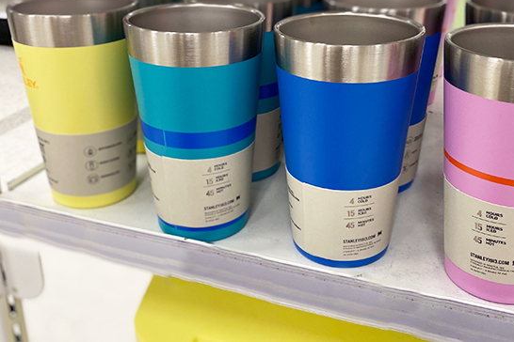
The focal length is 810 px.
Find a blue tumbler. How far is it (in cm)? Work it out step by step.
Pixel: (345, 129)
Endpoints: (340, 266), (349, 14)
Span in the image = sqrt((349 - 340)**2 + (266 - 14)**2) = 252 px
Actual span ~ 14.6 cm
Distance = focal length * actual span / span in the image = 810 * 14.6 / 252 = 46.9 cm
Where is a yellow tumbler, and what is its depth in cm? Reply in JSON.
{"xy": [80, 93], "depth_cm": 51.8}
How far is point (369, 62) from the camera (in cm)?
43.7
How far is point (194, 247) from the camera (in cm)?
51.5
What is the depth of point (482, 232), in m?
0.463
